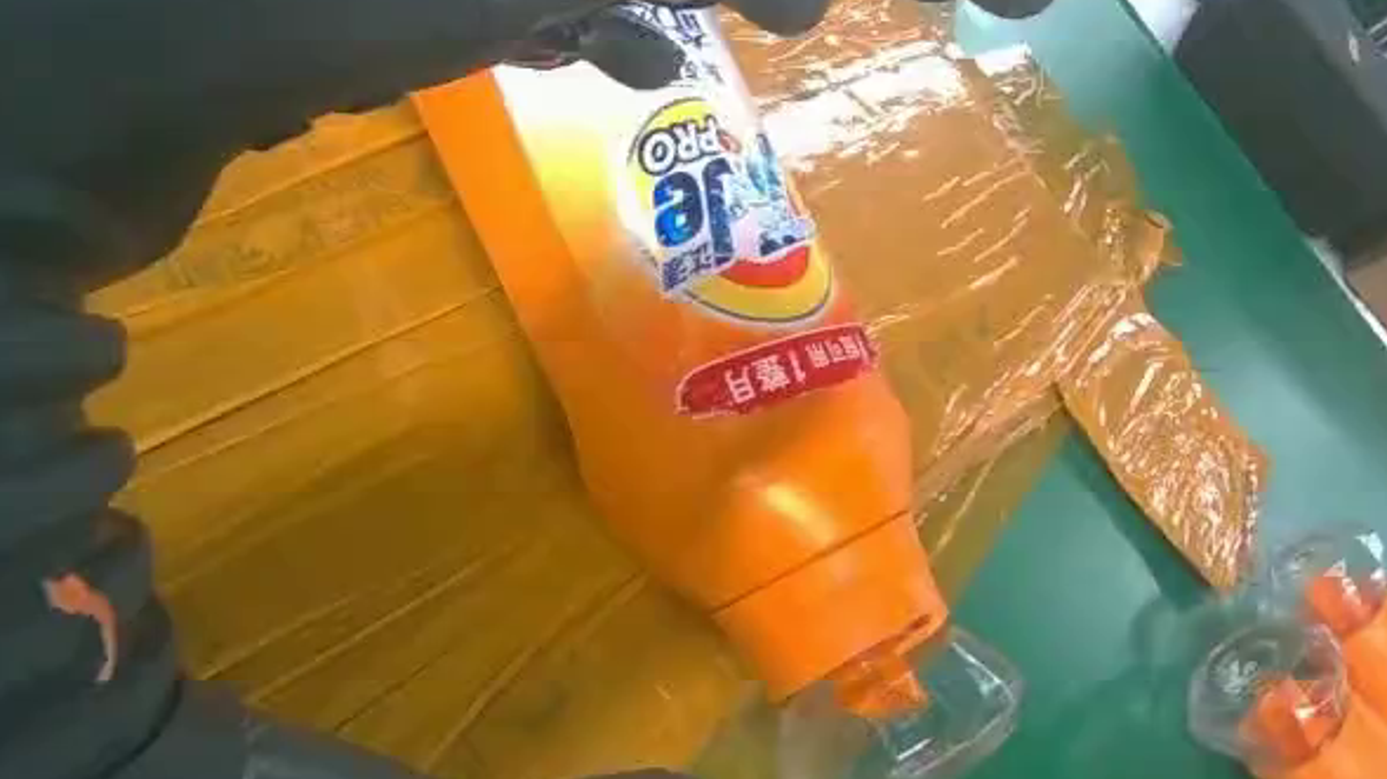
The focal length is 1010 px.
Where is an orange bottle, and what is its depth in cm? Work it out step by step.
Location: (731, 387)
Edge pixels: (588, 484), (874, 356)
Apparent size = √((874 − 588)² + (484 − 356)²) = 313 px
Real size ≈ 7.5 cm
Distance = focal length × real size / apparent size = 1010 × 7.5 / 313 = 24.2 cm
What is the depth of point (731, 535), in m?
0.224
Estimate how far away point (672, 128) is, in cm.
24.8
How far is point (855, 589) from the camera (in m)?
0.227
